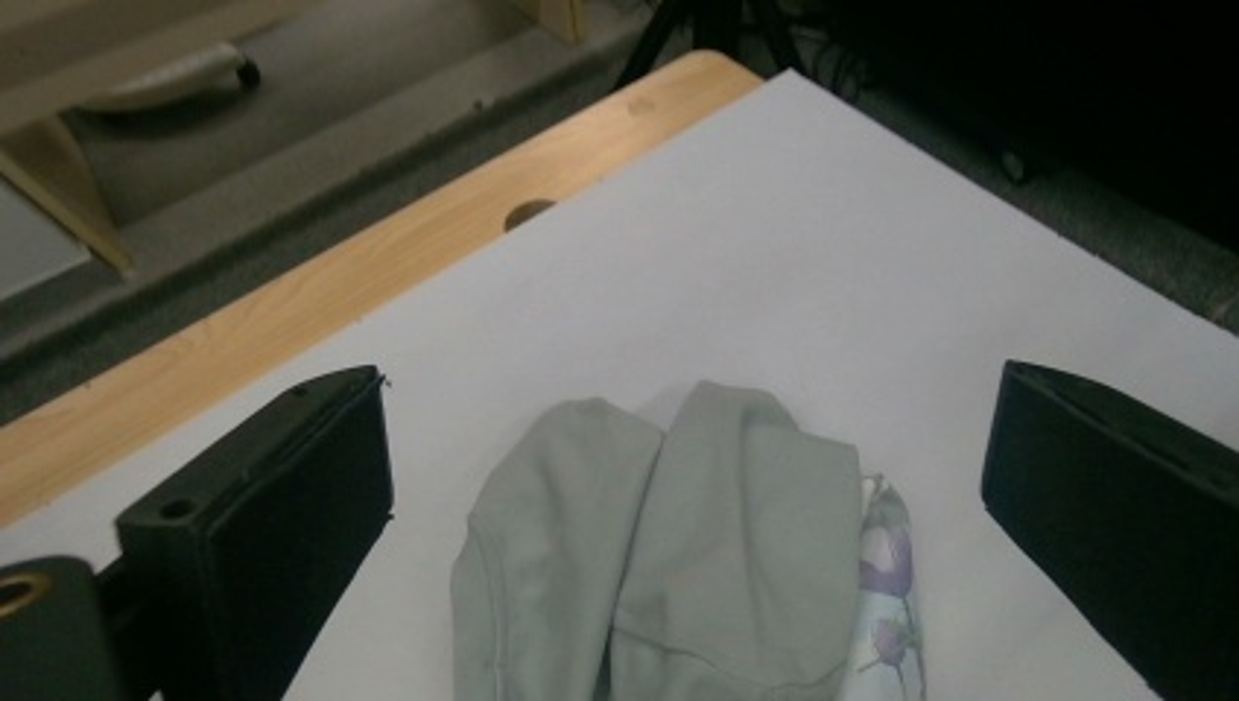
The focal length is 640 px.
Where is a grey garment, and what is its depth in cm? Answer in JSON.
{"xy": [682, 562], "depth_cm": 24.4}
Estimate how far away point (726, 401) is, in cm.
30.4
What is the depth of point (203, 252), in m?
1.224
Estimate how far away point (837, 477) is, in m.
0.272
